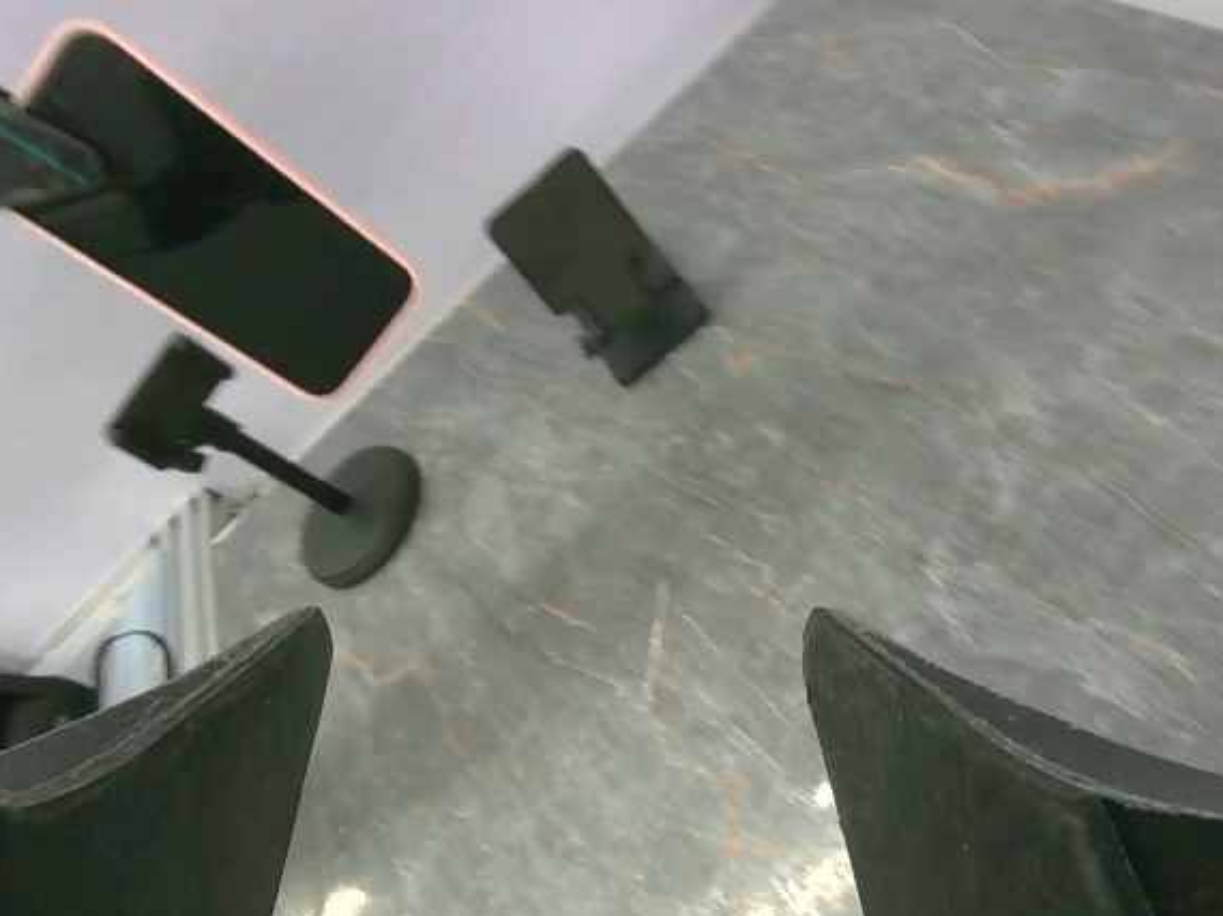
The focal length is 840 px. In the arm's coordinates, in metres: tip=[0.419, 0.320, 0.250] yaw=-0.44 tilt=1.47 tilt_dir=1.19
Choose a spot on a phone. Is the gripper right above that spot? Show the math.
Phone: at (215, 215)
Spot straight below the gripper: (900, 859)
Error right in the image: about -0.145 m
Error up in the image: about 0.202 m
Image right, in the arm's axes = (cos(yaw), sin(yaw)) = (cos(-0.44), sin(-0.44)) = (0.905, -0.426)
Image up, in the arm's axes = (-sin(yaw), cos(yaw)) = (0.426, 0.905)
Move = error right * image right + error up * image up = -0.145 * (0.905, -0.426) + 0.202 * (0.426, 0.905) = (-0.045, 0.245) m
Target = tip + move = (0.419, 0.320) + (-0.045, 0.245) = (0.374, 0.565) m
Length of the move = sqrt((-0.045)^2 + 0.245^2) = 0.249 m
Lined up (within 0.02 m)? 0.249 >= 0.02, so no
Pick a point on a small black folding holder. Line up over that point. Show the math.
Small black folding holder: at (597, 260)
Spot straight below the gripper: (900, 859)
Error right in the image: about -0.080 m
Error up in the image: about 0.313 m
Image right, in the arm's axes = (cos(yaw), sin(yaw)) = (cos(-0.44), sin(-0.44)) = (0.905, -0.426)
Image up, in the arm's axes = (-sin(yaw), cos(yaw)) = (0.426, 0.905)
Move = error right * image right + error up * image up = -0.080 * (0.905, -0.426) + 0.313 * (0.426, 0.905) = (0.061, 0.317) m
Target = tip + move = (0.419, 0.320) + (0.061, 0.317) = (0.480, 0.637) m
Length of the move = sqrt(0.061^2 + 0.317^2) = 0.323 m
Lined up already (within 0.02 m)? 0.323 >= 0.02, so no
